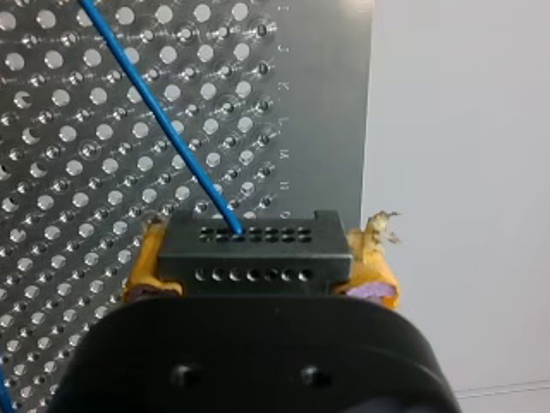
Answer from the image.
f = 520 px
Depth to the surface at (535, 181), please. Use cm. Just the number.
44.4

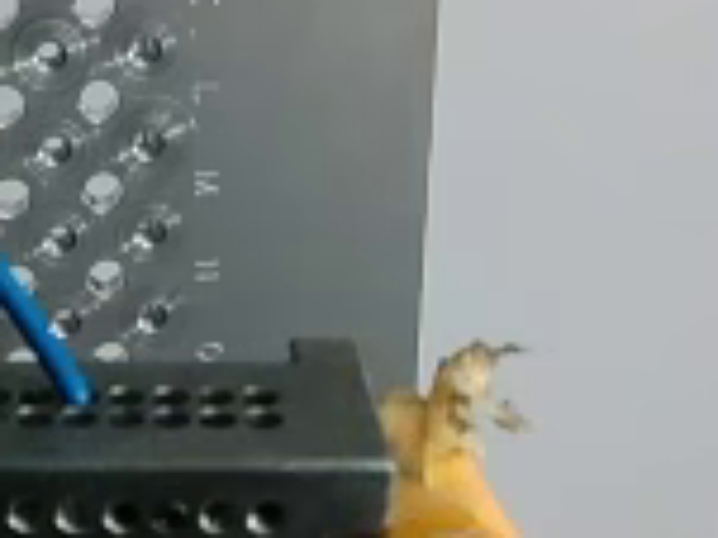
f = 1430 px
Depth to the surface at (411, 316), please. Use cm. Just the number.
34.3

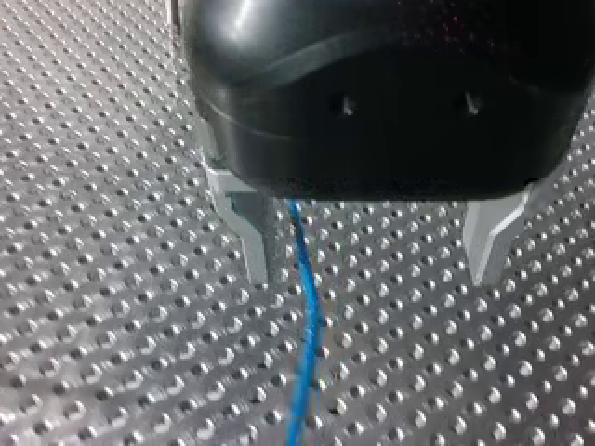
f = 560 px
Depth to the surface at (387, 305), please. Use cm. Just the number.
32.4

